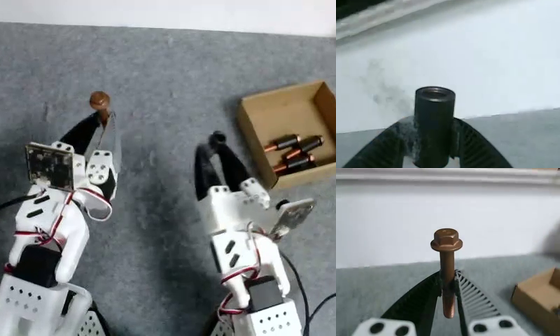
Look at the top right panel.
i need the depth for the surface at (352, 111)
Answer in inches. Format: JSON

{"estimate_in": 25.6}

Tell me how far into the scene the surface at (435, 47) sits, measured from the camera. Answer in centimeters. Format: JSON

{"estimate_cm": 49.3}

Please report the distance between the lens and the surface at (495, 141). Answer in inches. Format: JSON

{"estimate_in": 16.2}

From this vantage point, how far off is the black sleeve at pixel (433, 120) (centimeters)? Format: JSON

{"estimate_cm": 11.4}

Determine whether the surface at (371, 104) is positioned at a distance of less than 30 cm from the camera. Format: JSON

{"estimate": false}

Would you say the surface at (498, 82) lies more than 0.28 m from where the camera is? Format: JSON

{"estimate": true}

